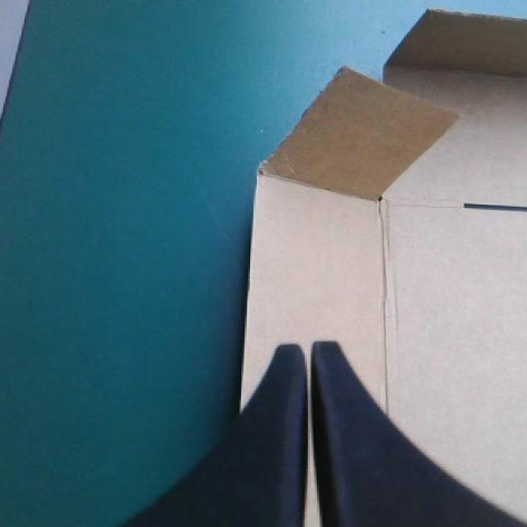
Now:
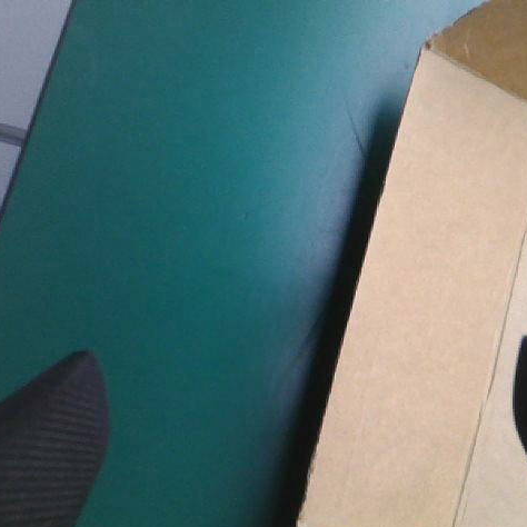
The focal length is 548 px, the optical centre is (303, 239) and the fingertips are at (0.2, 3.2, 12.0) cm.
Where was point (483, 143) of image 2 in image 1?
[328, 235]
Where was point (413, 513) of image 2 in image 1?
out of view
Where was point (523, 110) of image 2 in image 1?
[355, 204]
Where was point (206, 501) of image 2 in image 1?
out of view
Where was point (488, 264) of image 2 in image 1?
[358, 329]
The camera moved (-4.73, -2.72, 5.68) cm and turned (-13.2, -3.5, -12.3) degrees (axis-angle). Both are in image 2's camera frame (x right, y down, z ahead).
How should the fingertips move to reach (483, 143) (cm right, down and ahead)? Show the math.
Same point in image 1: (328, 235)
Lens distortion: small
With the camera's turn undone = (328, 235) rotated by (13.2, 3.5, 12.3) degrees = (377, 116)
Disparity in x = 377 - 483 = -106 px
Pixels from centre = 377 - 303 = 74 px
Depth = (focal length * move right - pixels from centre * move ahead) / disparity = (548 * (-4.73) - 74 * 5.68) / (-106) = (-2592.04 - 420.32) / (-106) = -3012.36 / (-106) = 28.4 cm
Right of the camera = (x - centre x) * depth / focal length = (483 - 303) * 28.4 / 548 = 9.3 cm
Down from the camera = (y - centre y) * depth / focal length = (143 - 239) * 28.4 / 548 = -5.0 cm
From the fingertips = (right, down, depth) - fingertips = (9.3, -5.0, 28.4) - (0.2, 3.2, 12.0) = (9.1, -8.2, 16.4) cm
Would closing now pinch that exact spot? no
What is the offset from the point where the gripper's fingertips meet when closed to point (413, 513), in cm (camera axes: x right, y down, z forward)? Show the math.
Same point in image 1: out of view, so can't triangulate
Estimated depth: about 28.3 cm
Right of the camera: about 5.6 cm
Down from the camera: about 14.0 cm
From the fingertips = (right, down, depth) - fingertips = (5.6, 14.0, 28.3) - (0.2, 3.2, 12.0) = (5.4, 10.8, 16.3) cm
Would closing now pinch that exact spot? no
